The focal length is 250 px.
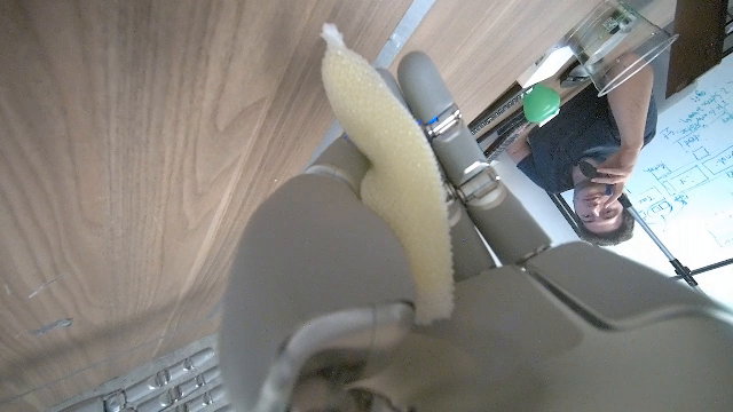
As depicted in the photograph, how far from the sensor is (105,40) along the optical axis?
110 millimetres

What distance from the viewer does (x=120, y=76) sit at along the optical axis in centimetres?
12.3

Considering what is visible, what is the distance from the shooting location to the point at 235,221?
0.292 meters

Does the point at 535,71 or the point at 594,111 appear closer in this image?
the point at 535,71

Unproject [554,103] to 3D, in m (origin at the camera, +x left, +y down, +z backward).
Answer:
(-0.419, -0.237, -0.568)

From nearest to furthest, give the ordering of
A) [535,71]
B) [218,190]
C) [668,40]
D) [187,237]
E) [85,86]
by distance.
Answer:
1. [85,86]
2. [218,190]
3. [187,237]
4. [668,40]
5. [535,71]

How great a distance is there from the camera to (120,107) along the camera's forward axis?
13.4 centimetres

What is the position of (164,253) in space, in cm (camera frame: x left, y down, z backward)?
(21.7, 3.4, -27.0)

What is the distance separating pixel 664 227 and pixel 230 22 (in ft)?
6.630

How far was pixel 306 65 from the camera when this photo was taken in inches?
6.72

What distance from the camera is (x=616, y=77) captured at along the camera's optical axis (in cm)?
37.0

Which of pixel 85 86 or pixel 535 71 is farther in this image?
pixel 535 71

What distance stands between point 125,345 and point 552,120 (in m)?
1.524

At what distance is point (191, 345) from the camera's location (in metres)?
0.720

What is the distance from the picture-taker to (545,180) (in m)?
1.257

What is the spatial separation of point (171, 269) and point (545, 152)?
141.1 centimetres

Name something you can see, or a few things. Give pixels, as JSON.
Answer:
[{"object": "sponge", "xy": [395, 195]}]

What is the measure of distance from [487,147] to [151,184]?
36.70 inches
